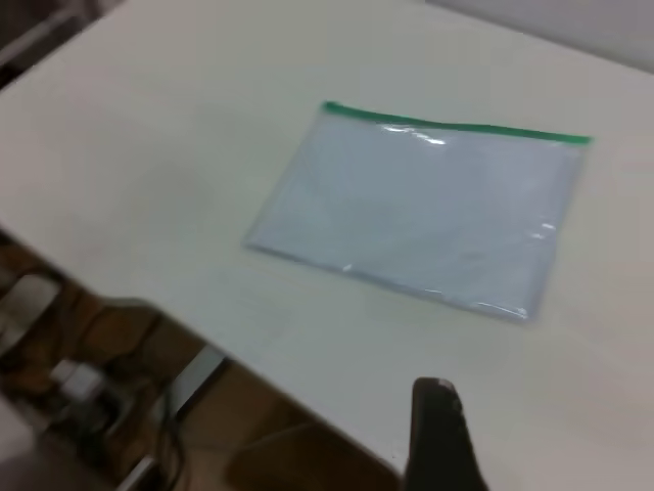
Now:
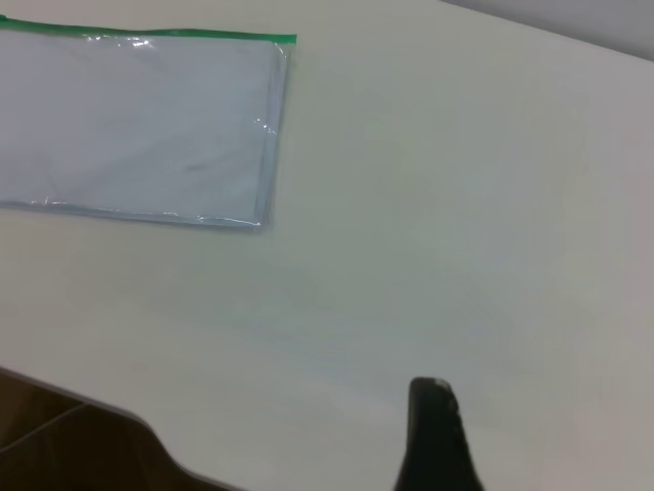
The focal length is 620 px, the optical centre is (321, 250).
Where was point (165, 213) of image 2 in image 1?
[442, 292]
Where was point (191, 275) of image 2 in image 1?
[459, 354]
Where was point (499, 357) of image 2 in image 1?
out of view
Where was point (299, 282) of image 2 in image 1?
[561, 383]
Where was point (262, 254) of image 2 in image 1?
[527, 348]
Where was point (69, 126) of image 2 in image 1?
[374, 203]
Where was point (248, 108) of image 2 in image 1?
[532, 205]
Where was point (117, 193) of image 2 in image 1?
[404, 268]
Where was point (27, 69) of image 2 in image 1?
[347, 150]
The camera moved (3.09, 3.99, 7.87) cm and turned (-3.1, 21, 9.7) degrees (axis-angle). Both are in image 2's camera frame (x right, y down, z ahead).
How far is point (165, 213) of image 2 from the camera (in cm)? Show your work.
In image 1: (442, 292)
Lens distortion: small
Corrected for the turn = (442, 292) rotated by (3.1, -21, -9.7) degrees = (216, 257)
Disparity in x = 216 - 165 = 51 px
Pixels from centre = 216 - 321 = -105 px
Depth = (focal length * move right - pixels from centre * move ahead) / disparity = (620 * 3.09 - (-105) * 7.87) / 51 = (1915.8 - (-826.35)) / 51 = 2742.15 / 51 = 53.8 cm
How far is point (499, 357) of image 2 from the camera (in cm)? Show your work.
In image 1: out of view, so can't triangulate
Depth ~ 49.9 cm
